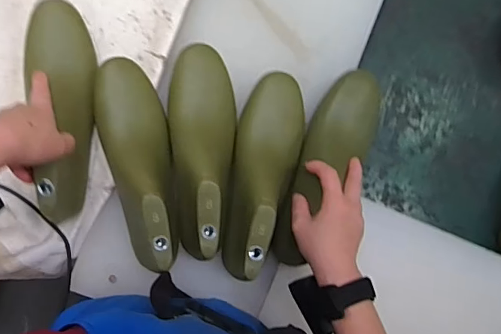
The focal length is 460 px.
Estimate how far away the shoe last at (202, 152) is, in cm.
54.4
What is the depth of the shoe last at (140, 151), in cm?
53.1
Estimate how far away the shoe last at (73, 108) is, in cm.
53.1
